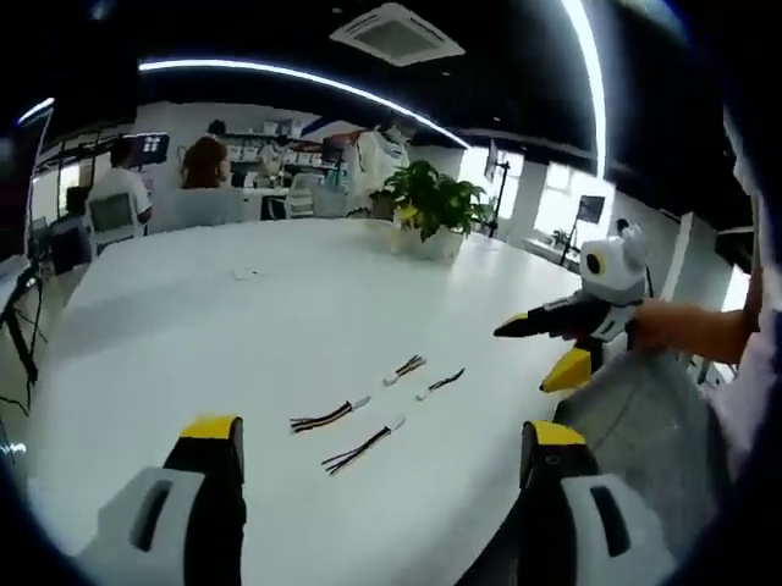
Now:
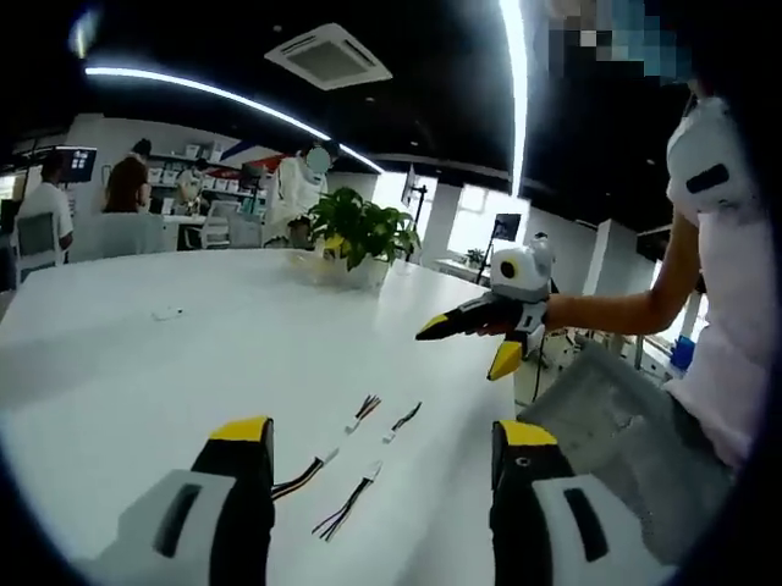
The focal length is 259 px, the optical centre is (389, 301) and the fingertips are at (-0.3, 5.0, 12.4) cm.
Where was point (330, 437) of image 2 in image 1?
[366, 386]
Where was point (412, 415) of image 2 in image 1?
[452, 379]
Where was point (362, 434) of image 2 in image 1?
[397, 388]
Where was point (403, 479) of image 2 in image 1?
[424, 434]
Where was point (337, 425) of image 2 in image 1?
[375, 377]
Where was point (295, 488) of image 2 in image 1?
[320, 424]
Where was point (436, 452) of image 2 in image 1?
[464, 416]
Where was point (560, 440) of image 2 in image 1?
[590, 437]
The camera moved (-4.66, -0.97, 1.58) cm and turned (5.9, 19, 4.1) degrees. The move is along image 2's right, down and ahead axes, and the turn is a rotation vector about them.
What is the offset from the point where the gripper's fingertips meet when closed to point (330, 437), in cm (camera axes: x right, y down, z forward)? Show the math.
Same point in image 1: (366, 386)
Lens distortion: too large to triangulate
Estimated depth ≈ 24.0 cm
Right of the camera ≈ -6.2 cm
Down from the camera ≈ 14.2 cm
Offset = (right, down, depth) − fingertips = (-6.2, 14.2, 24.0) − (-0.3, 5.0, 12.4) = (-5.9, 9.2, 11.6) cm
If I closed now, would that point be between the fingertips? no
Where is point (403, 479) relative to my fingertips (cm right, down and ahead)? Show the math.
Same point in image 1: (424, 434)
Lens distortion: significant, but it mostly cancels in the depth
Corrected for the turn = (424, 434) rotated by (-5.9, -19, -4.1) degrees = (348, 471)
Disparity in x = 348 − 403 = -55 px
Pixels from centre = 348 − 389 = -41 px
Depth = (focal length × move right − pixels from centre × move ahead) / disparity = (259 × (-4.66) − (-41) × 1.58) / (-55) = (-1206.94 − (-64.78)) / (-55) = -1142.16 / (-55) = 20.8 cm
Right of the camera ≈ 1.4 cm
Down from the camera ≈ 17.3 cm
Offset = (right, down, depth) − fingertips = (1.4, 17.3, 20.8) − (-0.3, 5.0, 12.4) = (1.7, 12.3, 8.4) cm
If I closed now, would that point be between the fingertips? no
